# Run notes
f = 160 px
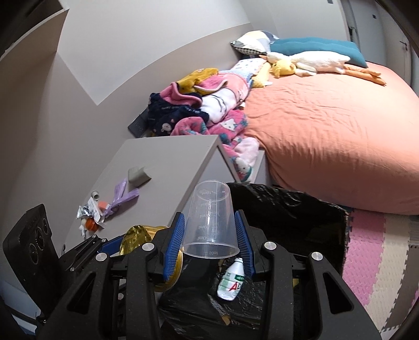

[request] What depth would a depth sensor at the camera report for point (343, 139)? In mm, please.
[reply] approx. 516 mm
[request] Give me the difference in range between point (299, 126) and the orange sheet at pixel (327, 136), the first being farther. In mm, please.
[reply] approx. 96 mm
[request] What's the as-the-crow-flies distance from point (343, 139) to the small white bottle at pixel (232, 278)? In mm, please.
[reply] approx. 712 mm
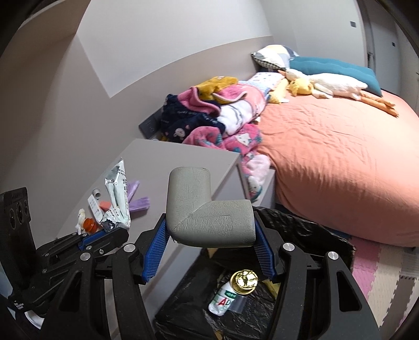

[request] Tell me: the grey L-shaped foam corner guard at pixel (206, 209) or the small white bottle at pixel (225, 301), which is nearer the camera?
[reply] the grey L-shaped foam corner guard
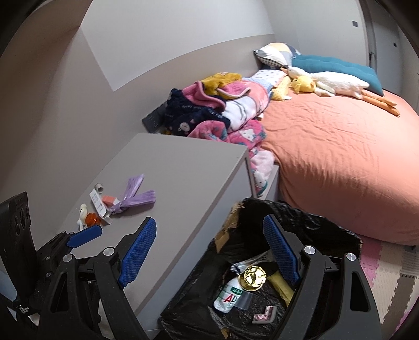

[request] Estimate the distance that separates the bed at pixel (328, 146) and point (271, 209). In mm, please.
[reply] approx. 560 mm
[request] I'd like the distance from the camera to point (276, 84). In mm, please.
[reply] approx. 1048 mm
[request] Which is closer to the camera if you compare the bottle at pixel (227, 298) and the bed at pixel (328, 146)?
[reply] the bottle
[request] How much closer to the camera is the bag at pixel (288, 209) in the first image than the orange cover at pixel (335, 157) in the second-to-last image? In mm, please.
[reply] 258 mm
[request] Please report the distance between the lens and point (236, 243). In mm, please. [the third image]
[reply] approx. 401 mm
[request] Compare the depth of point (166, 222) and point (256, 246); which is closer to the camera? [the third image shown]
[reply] point (166, 222)
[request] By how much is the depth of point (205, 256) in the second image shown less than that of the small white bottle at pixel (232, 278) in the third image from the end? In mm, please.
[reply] 57 mm
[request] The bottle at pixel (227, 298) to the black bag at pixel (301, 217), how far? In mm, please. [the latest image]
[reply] approx. 307 mm
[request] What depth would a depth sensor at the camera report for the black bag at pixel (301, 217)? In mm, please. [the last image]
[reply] approx. 302 mm
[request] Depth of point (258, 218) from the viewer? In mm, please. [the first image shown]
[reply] approx. 411 mm
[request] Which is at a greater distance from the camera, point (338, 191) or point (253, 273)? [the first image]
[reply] point (338, 191)
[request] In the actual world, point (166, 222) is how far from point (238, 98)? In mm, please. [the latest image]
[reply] approx. 675 mm
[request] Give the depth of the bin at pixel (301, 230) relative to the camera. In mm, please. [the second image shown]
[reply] approx. 293 mm
